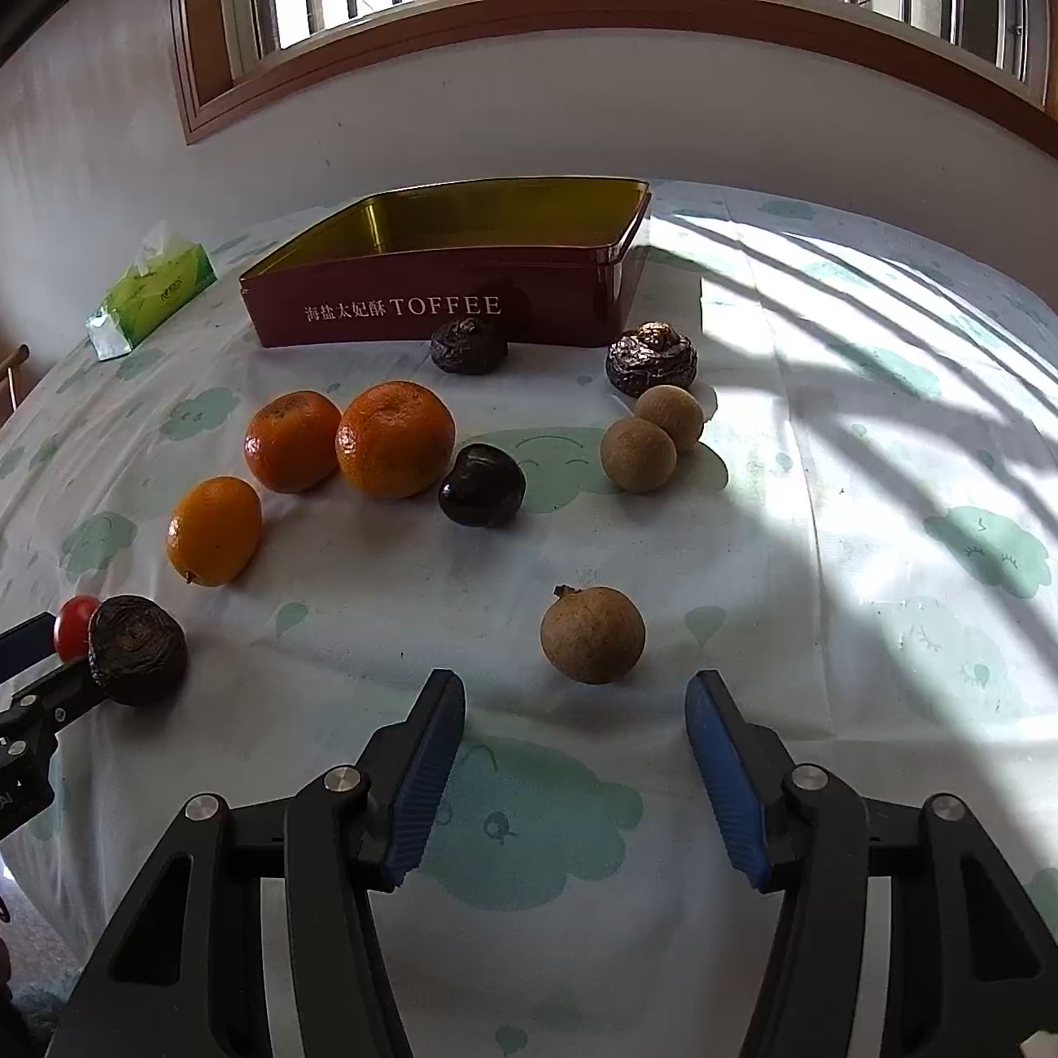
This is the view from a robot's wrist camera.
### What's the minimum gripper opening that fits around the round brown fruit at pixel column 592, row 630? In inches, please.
1.0 inches.

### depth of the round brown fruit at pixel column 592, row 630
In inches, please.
4.6 inches.

